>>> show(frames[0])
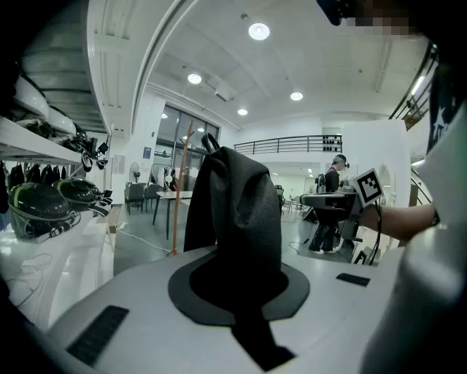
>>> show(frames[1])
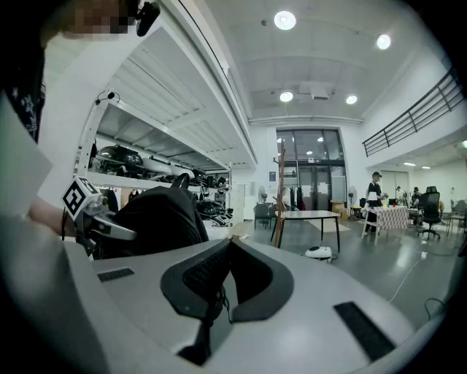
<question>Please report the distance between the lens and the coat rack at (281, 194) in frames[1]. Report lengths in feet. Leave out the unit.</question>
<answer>3.7</answer>
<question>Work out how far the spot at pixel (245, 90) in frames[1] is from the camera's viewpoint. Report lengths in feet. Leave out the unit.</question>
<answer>12.4</answer>
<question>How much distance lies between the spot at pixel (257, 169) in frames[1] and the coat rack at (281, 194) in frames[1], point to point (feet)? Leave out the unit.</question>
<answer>14.5</answer>
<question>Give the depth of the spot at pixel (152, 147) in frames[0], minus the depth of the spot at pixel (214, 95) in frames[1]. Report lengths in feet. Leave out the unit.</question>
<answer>8.7</answer>
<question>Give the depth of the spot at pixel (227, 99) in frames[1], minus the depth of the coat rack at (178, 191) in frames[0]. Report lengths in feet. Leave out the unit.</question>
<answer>1.8</answer>
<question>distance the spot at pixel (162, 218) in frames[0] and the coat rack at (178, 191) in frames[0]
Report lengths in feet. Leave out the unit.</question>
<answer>6.7</answer>
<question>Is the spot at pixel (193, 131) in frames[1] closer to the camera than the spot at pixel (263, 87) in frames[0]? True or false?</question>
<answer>true</answer>
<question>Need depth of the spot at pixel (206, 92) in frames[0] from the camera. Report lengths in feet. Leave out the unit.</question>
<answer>14.2</answer>
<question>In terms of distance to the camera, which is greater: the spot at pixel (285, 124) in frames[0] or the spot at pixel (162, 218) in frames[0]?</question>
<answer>spot at pixel (285, 124) in frames[0]</answer>
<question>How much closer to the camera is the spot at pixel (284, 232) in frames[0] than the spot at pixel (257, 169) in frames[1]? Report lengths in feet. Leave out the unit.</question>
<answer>9.5</answer>
